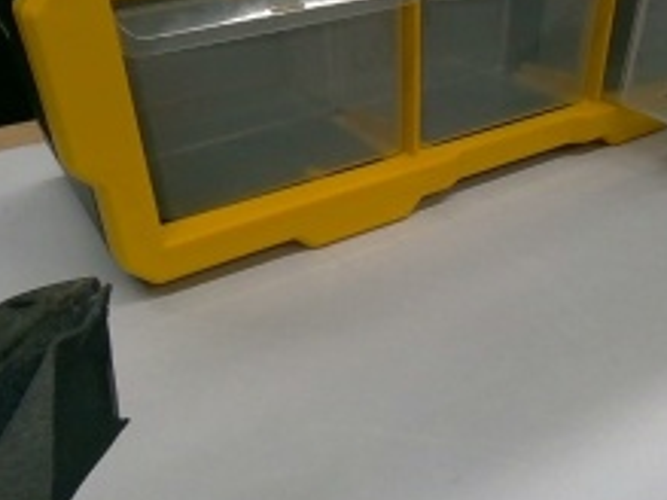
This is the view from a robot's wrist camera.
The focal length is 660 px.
Is the spot at pixel <351, 80> farther from the camera than the spot at pixel <172, 99>, or is it the other way around? -> I think the spot at pixel <351, 80>.
Is it the case that the spot at pixel <598, 361> is closer to the camera than the spot at pixel <595, 83>? -> yes
How far back from the lens is the spot at pixel <647, 96>? -> Estimated at 0.332 m.
So how far away from us is the spot at pixel <65, 327> in this picture? -> Around 0.084 m.
Let me check the distance from the spot at pixel <172, 99> to the spot at pixel <351, 80>. -> Looks like 0.074 m.
What's the z-distance of the spot at pixel <595, 318> from the camera? -> Estimated at 0.237 m.
If you measured straight from the spot at pixel <65, 327> to the spot at pixel <647, 96> with a ruler, what would you get? -> roughly 0.327 m
